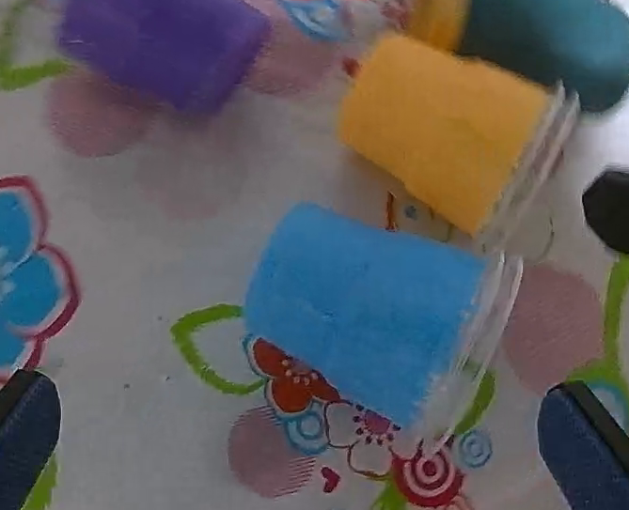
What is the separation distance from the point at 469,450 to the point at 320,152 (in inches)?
5.76

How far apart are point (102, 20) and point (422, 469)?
22.1 centimetres

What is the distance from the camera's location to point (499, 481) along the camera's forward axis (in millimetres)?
228

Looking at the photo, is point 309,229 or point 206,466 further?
point 206,466

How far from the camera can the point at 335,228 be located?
19.4 centimetres

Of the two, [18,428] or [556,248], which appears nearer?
[18,428]

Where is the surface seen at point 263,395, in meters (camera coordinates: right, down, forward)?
(-0.020, 0.057, 0.227)

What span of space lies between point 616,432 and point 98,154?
0.748ft

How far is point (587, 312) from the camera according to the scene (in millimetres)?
252

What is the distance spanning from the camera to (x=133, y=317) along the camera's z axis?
228 millimetres

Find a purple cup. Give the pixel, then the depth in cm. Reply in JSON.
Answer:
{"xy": [154, 24], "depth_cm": 20.1}

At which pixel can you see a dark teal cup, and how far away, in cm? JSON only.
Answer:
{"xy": [549, 24], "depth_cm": 22.8}

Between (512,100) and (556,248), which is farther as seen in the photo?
(556,248)

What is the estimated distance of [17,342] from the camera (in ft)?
0.718

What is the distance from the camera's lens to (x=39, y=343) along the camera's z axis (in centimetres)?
22.0

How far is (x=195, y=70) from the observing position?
0.691 feet

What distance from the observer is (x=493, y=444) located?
232mm

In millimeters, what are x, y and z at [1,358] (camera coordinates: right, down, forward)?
(-131, 46, 216)

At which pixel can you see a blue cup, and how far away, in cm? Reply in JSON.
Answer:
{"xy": [366, 307], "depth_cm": 17.8}

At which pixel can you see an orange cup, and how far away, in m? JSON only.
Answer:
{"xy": [439, 124], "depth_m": 0.206}

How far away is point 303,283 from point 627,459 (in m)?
0.120
